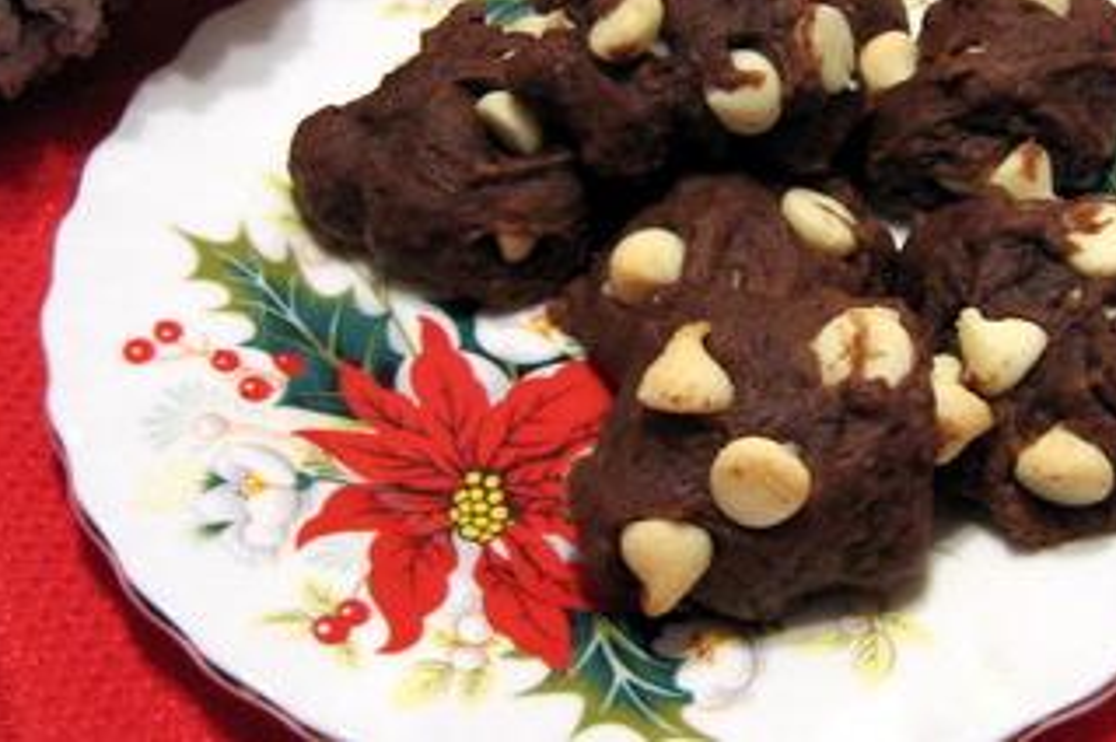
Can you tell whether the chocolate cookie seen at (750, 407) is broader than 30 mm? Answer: yes
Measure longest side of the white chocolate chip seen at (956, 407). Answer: Roughly 12 mm at its longest.
